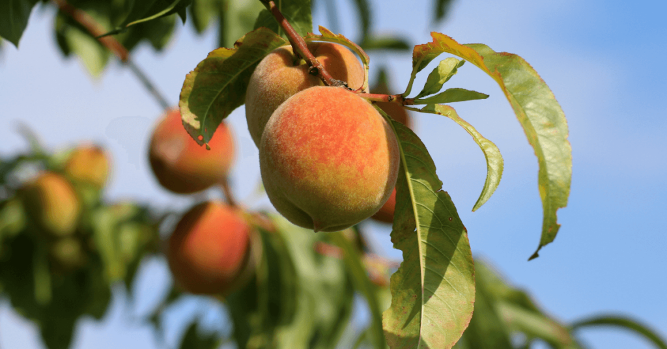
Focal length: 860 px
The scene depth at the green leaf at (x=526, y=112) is 16.3 inches.
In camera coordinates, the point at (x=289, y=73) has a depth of 18.0 inches.
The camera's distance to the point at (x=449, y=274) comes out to 17.5 inches.
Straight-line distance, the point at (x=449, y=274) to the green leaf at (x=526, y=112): 3.7 inches.
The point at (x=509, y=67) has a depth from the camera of 16.6 inches.
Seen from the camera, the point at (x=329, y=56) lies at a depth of 18.7 inches.
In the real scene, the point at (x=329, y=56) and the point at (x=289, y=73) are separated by 1.2 inches, point to point.
